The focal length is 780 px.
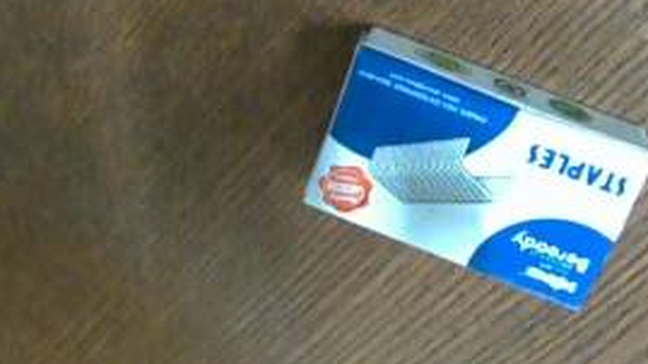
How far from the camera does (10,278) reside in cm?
18.1

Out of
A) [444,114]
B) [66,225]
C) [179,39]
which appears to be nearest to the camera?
[444,114]

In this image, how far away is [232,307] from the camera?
0.564 feet

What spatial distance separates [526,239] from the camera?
0.14m

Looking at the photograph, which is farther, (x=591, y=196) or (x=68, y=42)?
(x=68, y=42)

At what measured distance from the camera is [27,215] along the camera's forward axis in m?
0.17

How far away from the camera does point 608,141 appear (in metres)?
0.13

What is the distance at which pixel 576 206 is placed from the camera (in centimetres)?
13.0

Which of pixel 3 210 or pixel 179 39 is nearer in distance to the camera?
pixel 179 39

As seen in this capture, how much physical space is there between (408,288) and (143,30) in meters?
0.07

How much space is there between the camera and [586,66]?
5.35 inches

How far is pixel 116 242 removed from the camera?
0.561 feet

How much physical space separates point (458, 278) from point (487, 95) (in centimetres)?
4.5

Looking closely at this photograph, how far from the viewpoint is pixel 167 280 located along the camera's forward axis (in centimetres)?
17.3

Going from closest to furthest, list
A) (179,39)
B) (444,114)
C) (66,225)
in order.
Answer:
1. (444,114)
2. (179,39)
3. (66,225)

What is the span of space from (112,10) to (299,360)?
8.4 cm

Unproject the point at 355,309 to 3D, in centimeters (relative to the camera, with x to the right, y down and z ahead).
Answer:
(0.7, 2.6, 16.6)

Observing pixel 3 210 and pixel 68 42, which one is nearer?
pixel 68 42

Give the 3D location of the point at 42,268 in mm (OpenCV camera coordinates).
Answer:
(-63, 19, 178)

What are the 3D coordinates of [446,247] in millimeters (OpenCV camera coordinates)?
(21, 11, 138)

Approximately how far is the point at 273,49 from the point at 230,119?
1.7 centimetres

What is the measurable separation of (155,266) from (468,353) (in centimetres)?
6.8
